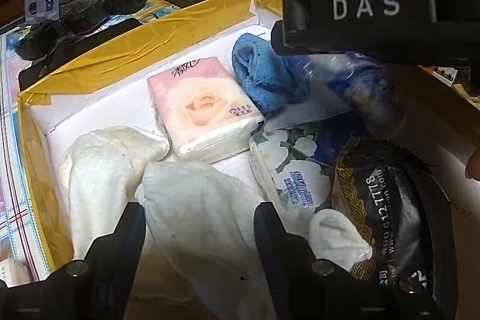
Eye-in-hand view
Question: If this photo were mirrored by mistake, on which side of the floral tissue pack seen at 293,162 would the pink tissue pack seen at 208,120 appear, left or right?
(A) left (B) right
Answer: (B) right

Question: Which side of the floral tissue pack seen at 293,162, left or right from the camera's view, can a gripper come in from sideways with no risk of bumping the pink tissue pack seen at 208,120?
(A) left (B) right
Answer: (B) right

